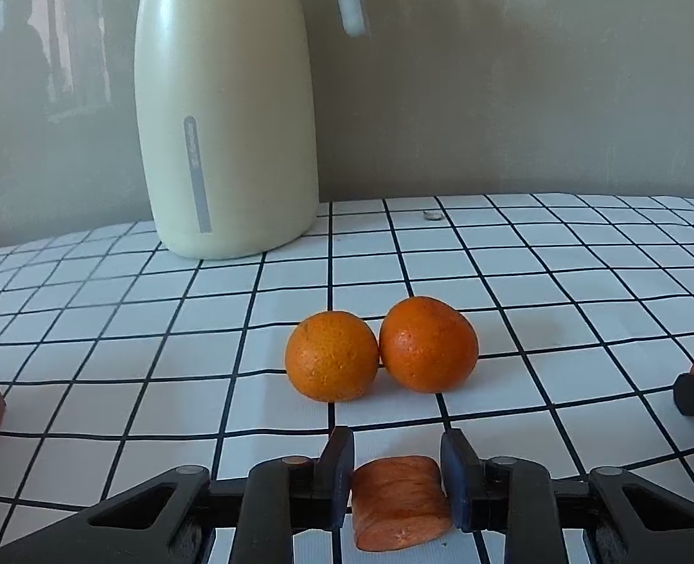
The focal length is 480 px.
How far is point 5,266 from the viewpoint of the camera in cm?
37.9

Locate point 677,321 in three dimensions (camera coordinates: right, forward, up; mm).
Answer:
(197, 238, -20)

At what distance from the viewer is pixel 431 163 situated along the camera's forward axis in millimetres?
443

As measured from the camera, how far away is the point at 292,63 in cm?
30.6

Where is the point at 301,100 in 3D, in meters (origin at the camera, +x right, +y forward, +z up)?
(-0.034, 0.324, 0.129)

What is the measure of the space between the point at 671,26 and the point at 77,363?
596 millimetres

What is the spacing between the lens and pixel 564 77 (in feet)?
1.318

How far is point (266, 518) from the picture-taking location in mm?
76

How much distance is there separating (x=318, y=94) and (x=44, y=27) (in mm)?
299

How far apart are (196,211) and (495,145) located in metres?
0.284

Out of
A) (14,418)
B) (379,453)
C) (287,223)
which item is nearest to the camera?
(379,453)

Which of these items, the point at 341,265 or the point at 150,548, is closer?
the point at 150,548

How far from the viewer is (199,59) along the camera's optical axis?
0.274 meters

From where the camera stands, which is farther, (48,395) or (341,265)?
(341,265)

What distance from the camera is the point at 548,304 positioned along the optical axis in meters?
0.263

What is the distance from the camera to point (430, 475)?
0.409ft

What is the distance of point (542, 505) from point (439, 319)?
120 mm

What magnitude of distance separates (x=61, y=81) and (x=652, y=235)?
56.9 cm

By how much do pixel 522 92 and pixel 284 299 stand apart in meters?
0.304

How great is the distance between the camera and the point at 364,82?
1.337 feet

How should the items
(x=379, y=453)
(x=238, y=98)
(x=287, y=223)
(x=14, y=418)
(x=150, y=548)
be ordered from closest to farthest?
(x=150, y=548) → (x=379, y=453) → (x=14, y=418) → (x=238, y=98) → (x=287, y=223)

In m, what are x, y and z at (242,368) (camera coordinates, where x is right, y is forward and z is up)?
(-0.052, 0.232, -0.042)

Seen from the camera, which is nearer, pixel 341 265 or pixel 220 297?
pixel 220 297
